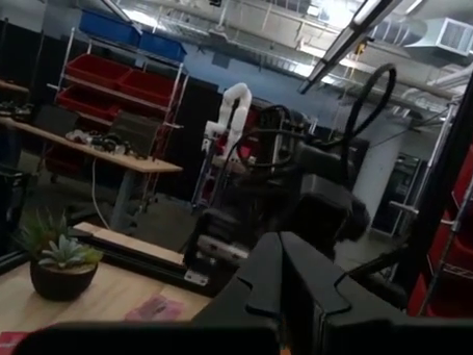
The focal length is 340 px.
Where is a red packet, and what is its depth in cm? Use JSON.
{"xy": [2, 352], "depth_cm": 40.9}
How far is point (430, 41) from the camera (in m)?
3.18
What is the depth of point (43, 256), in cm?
50.7
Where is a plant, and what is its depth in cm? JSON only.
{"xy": [69, 255], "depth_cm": 51.7}
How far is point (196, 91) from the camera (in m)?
3.60
